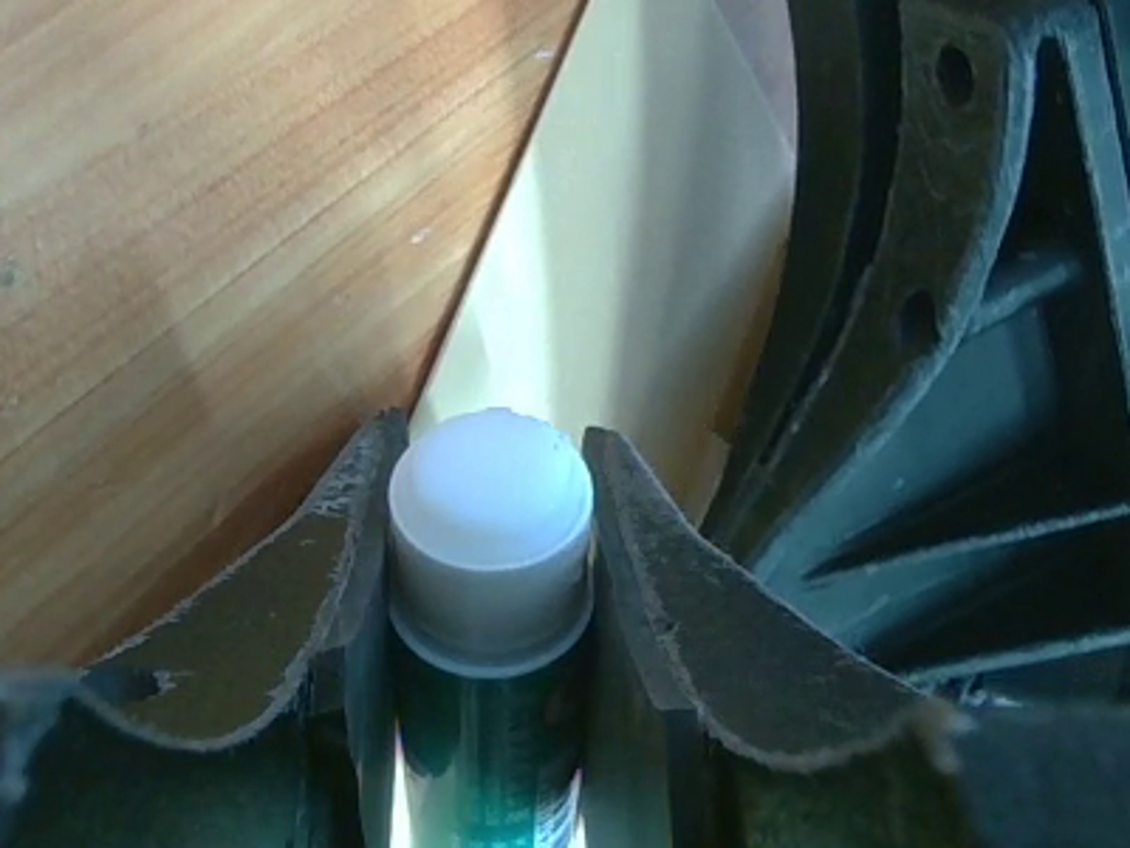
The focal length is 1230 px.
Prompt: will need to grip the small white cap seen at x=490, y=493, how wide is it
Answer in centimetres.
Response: Close to 1.6 cm.

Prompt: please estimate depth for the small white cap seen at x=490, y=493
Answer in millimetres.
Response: Maybe 105 mm.

